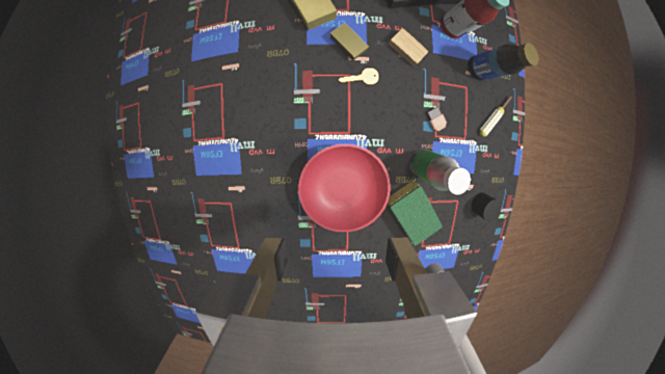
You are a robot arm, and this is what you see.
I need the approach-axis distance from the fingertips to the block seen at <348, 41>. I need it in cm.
Approx. 16.7 centimetres.
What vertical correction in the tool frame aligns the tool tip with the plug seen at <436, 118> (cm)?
10.8 centimetres up relative to the gripper axis.
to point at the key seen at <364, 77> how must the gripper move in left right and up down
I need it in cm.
Approximately 4.0 centimetres to the right and 16.3 centimetres up.
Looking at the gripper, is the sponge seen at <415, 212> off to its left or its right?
Hmm, right.
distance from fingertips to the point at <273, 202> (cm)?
Roughly 21.3 centimetres.
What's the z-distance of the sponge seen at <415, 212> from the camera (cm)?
That's 32.6 centimetres.
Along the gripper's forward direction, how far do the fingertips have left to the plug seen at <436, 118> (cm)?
About 18.1 centimetres along the axis.
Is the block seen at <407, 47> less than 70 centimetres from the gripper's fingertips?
yes
